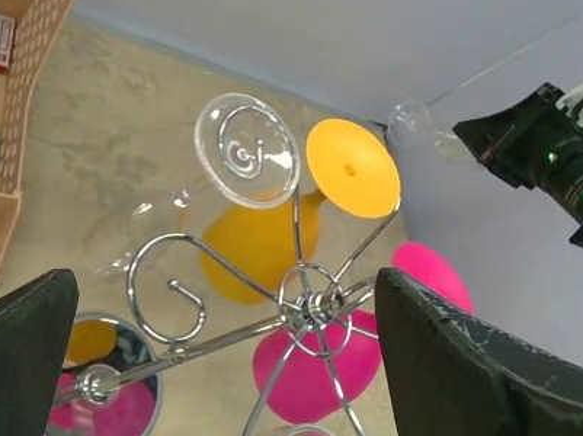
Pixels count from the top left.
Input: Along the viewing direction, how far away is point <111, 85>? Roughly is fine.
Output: 70 centimeters
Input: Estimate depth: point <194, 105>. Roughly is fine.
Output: 79 centimeters
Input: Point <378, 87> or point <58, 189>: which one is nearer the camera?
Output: point <58, 189>
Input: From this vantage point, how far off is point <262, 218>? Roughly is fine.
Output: 44 centimeters
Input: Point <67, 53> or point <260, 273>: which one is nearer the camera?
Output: point <260, 273>
